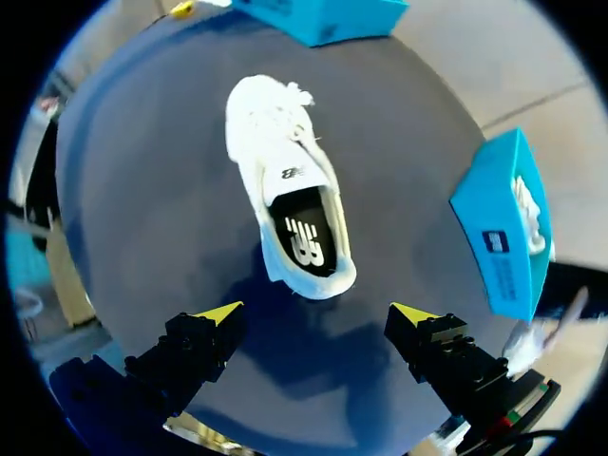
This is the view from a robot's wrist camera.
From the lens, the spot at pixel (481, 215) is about 0.266 m away.
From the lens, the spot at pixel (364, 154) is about 0.281 m away.
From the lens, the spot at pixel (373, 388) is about 0.274 m away.
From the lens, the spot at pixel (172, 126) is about 0.217 m away.
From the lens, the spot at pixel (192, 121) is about 0.225 m away.
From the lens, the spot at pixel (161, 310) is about 0.207 m away.
